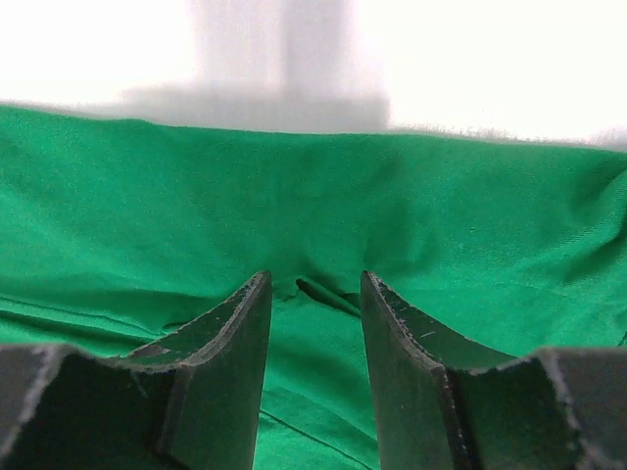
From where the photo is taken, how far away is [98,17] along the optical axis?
0.175 m

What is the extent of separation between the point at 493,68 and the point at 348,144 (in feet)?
0.215

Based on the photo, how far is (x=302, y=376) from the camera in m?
0.188

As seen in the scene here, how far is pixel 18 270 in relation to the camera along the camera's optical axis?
0.206m

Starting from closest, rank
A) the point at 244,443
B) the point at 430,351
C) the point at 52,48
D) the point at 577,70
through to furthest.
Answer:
1. the point at 430,351
2. the point at 244,443
3. the point at 577,70
4. the point at 52,48

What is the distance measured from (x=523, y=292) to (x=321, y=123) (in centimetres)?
11.1

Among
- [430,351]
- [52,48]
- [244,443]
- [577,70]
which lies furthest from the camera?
[52,48]

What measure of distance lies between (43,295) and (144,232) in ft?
0.272

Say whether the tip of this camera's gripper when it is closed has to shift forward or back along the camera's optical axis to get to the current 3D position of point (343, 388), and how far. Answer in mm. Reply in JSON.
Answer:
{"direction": "forward", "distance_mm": 40}

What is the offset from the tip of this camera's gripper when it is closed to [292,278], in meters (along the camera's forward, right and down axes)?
(0.022, -0.008, 0.004)

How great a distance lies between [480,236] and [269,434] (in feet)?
0.504

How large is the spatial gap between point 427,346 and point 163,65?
16.8cm

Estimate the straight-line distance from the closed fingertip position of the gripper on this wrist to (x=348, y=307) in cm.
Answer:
3.3

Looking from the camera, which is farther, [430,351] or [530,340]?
[530,340]

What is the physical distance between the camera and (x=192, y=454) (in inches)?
2.58

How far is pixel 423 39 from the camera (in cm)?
15.4

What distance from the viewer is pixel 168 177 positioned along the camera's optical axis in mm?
171

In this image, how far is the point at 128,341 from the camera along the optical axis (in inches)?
8.21

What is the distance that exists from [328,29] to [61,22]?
0.126m

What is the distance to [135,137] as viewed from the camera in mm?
171

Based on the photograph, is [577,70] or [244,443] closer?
[244,443]

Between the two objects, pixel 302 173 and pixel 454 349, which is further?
pixel 302 173

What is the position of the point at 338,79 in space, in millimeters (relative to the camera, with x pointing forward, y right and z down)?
(164, 11, -66)

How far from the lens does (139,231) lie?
0.179 meters

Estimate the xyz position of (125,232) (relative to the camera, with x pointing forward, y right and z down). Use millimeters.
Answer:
(180, -89, 0)

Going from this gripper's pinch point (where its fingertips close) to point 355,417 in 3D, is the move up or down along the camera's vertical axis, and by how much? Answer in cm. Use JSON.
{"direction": "down", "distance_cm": 7.7}

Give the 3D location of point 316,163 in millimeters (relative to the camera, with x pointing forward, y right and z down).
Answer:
(159, 1, -29)
